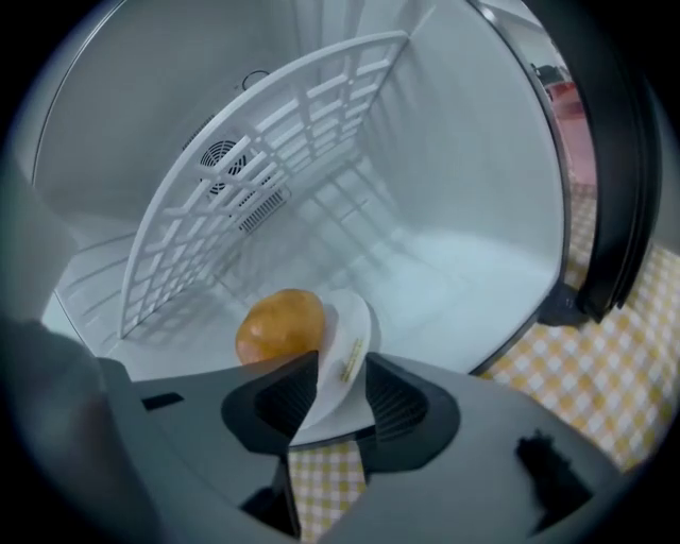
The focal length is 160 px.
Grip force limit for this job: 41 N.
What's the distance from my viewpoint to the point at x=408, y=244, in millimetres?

210 mm.

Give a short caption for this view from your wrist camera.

Gripper reaching into a small white fridge

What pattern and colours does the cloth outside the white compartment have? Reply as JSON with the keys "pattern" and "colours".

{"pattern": "checked", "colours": ["yellow", "white"]}

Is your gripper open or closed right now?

Open, at least partly

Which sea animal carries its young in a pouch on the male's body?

The seahorse

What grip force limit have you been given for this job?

The grip force limit is 41 N.

